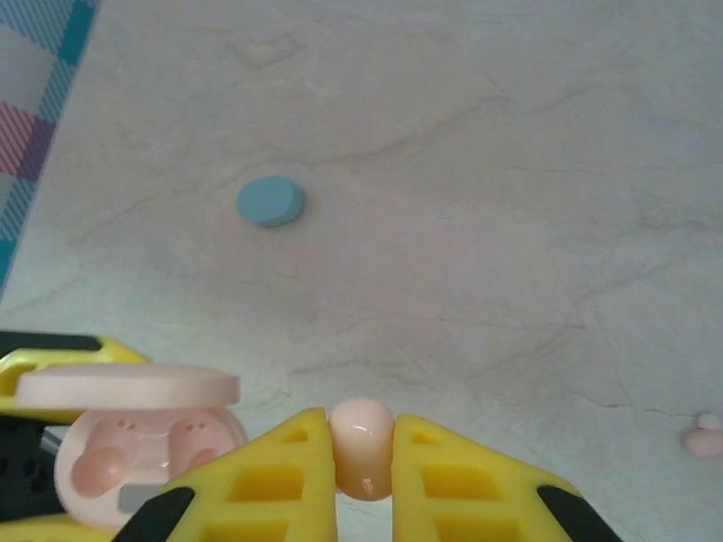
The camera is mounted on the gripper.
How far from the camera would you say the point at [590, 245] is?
I'd estimate 0.310 m.
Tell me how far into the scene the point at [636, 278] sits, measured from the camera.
Approximately 0.296 m.
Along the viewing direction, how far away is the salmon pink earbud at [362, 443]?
0.082 m.
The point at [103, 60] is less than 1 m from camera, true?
yes
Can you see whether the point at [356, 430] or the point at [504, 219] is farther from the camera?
The point at [504, 219] is more distant.
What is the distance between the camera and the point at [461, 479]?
That's 0.071 m.
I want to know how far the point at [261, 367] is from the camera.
It's about 0.395 m away.
